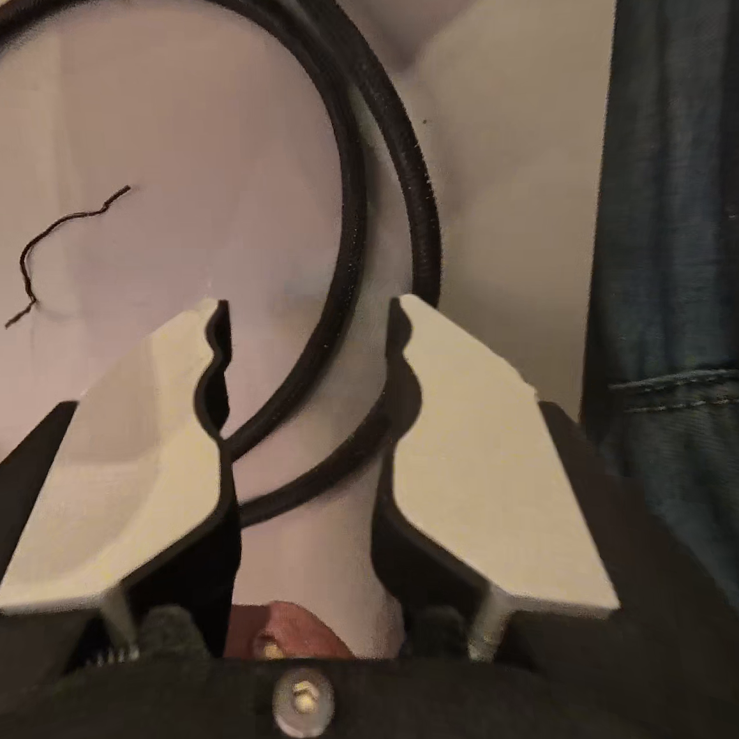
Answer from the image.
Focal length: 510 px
how far is it the point at x=484, y=147 to the point at x=21, y=214
Use mm. Format: JSON
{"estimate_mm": 159}
The point at x=288, y=104 to the point at x=99, y=191, how far, in mm? Format: JSON
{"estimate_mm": 72}
Is the point at x=463, y=581 more in the foreground than the point at x=21, y=214? Format: JSON
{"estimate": true}
What's the distance from my viewpoint to the point at x=484, y=147, in mm? Format: JSON
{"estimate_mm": 151}
what is distance of the point at x=364, y=349 to the camera
Use mm. Format: JSON
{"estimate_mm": 160}
depth of the point at x=478, y=59
Use mm. Format: JSON
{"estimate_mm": 148}
